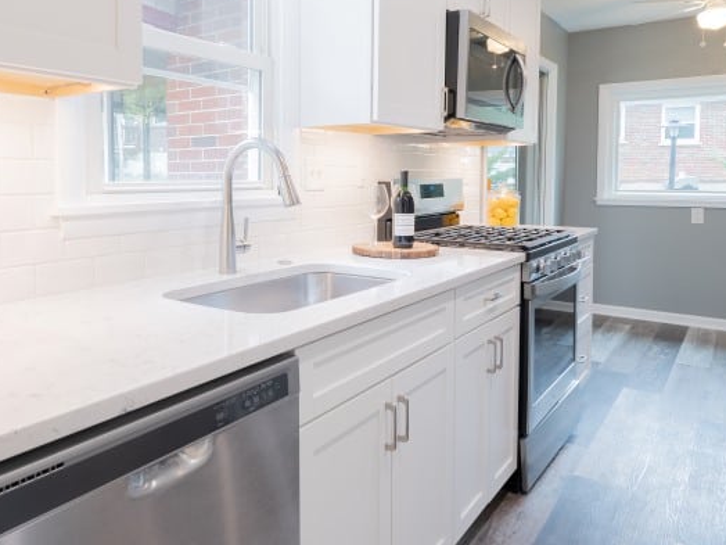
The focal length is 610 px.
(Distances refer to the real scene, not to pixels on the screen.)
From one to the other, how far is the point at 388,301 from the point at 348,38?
103 cm

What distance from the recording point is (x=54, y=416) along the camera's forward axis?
720mm

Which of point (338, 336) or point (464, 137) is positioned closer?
point (338, 336)

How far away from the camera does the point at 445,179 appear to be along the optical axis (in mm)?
3117

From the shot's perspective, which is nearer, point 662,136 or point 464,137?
point 464,137

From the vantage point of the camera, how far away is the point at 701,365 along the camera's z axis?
4100 millimetres

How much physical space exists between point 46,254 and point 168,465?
2.39 ft

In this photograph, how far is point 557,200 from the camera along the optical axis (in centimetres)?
522

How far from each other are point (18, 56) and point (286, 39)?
124 cm

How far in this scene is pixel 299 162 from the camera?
7.11 feet

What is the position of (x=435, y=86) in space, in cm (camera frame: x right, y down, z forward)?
(27, -72, 231)

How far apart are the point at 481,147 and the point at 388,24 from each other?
1726 millimetres

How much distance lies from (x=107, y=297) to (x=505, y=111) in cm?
200

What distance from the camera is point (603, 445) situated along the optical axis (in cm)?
291

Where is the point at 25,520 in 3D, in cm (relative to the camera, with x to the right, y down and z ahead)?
(-39, 29, 70)

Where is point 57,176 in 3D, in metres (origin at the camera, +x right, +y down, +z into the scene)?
(-0.74, -0.23, 1.36)

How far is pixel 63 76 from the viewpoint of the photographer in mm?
1049

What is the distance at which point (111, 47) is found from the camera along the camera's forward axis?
3.62ft

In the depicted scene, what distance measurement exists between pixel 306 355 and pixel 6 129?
2.74ft

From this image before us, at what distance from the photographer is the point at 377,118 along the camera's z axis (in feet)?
6.52

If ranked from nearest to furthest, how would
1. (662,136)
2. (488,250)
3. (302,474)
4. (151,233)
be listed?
(302,474) < (151,233) < (488,250) < (662,136)

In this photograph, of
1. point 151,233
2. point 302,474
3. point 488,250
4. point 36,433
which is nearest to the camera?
point 36,433

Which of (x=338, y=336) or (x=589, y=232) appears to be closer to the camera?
(x=338, y=336)
